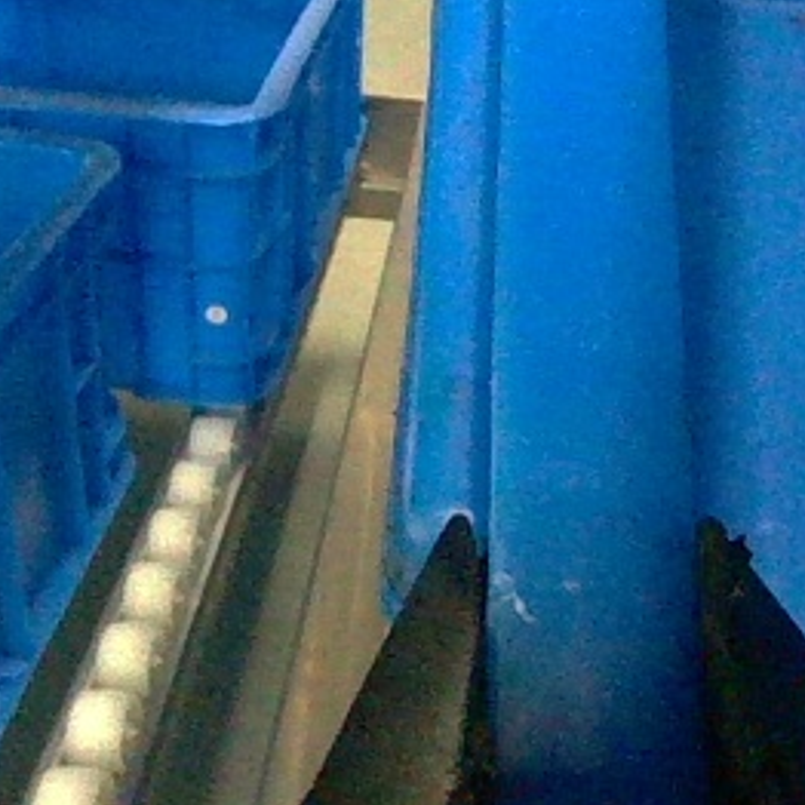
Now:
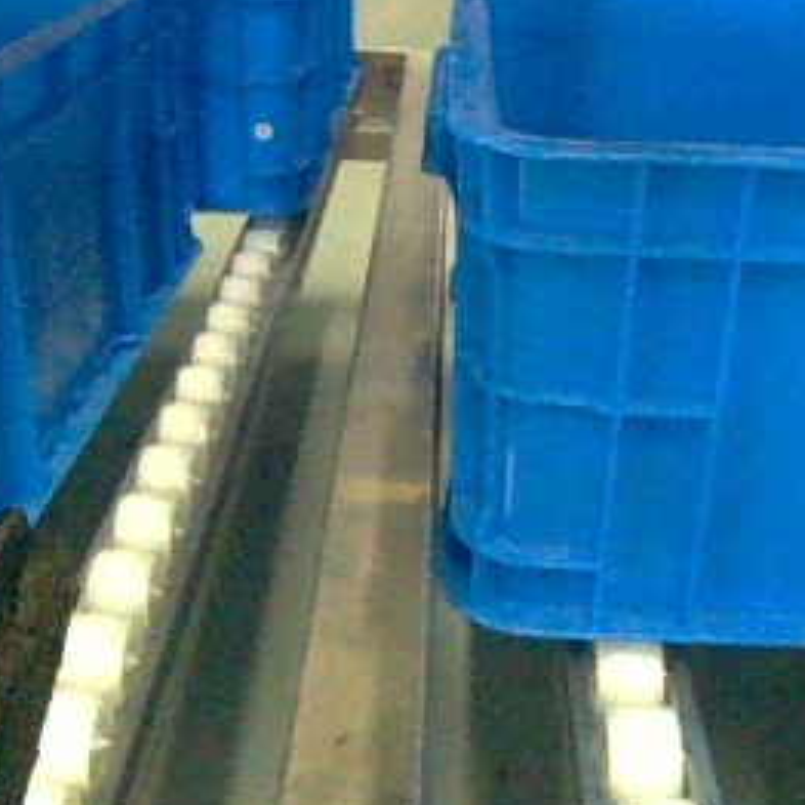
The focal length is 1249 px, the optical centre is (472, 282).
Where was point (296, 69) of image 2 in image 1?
[255, 248]
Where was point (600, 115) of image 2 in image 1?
hidden
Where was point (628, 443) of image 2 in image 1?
out of view
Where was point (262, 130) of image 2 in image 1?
[215, 314]
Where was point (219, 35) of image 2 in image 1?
[166, 210]
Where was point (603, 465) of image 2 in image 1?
out of view
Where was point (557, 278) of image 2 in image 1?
out of view
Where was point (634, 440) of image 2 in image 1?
out of view
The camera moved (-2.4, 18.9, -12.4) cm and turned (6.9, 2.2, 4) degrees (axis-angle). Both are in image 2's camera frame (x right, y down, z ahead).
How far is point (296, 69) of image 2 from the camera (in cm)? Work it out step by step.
Same point in image 1: (255, 248)
Lens distortion: small
Corrected for the turn = (255, 248) rotated by (-6.9, -2.2, -4) degrees = (207, 416)
Disparity in y = 416 - 69 = 347 px
Pixels from centre = 416 - 282 = 134 px
Depth = (focal length * move down - pixels from centre * move ahead) / disparity = (1249 * 18.9 - 134 * (-12.4)) / 347 = (23606.1 - (-1661.6)) / 347 = 25267.7 / 347 = 72.8 cm
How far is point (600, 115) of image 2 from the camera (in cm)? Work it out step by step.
Same point in image 1: hidden, so can't triangulate
Depth by eye ≈ 64.6 cm
